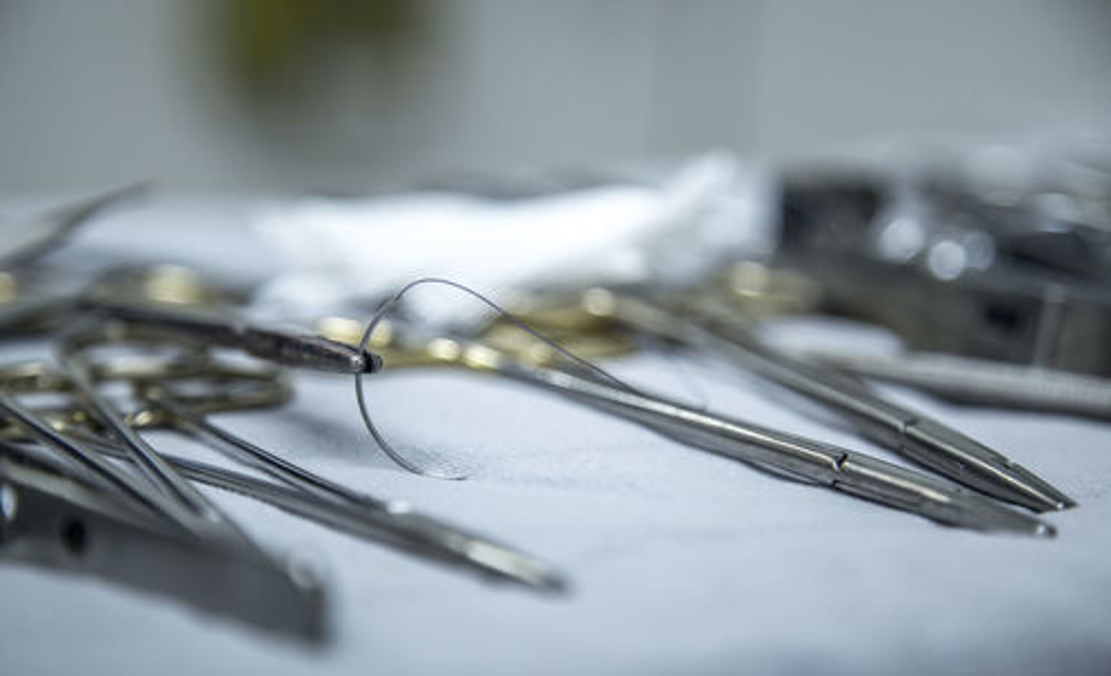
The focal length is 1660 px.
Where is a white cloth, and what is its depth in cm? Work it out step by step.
Position in the image: (512, 239)
Opposite edges: (281, 261), (765, 216)
Size in pixels = sqrt((765 - 281)**2 + (261 - 216)**2) = 486 px
Physical size ~ 10.8 cm
Depth = focal length * physical size / size in pixels = 1660 * 10.8 / 486 = 36.9 cm
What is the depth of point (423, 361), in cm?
28.3
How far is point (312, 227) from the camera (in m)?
0.37
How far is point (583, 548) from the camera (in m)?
0.20
